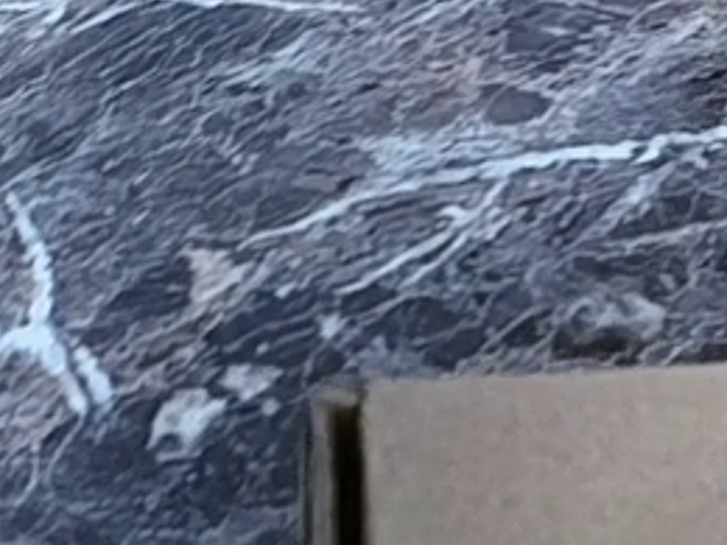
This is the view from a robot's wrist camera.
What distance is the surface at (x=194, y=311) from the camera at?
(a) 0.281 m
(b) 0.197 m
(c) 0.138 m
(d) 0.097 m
b
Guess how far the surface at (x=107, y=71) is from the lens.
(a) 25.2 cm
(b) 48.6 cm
a
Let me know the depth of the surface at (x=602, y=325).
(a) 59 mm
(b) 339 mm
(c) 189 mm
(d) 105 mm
c
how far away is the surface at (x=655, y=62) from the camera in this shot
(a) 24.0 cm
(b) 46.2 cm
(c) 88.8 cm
a
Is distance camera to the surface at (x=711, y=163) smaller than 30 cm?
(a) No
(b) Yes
b
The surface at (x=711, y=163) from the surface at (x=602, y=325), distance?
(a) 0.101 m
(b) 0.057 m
b
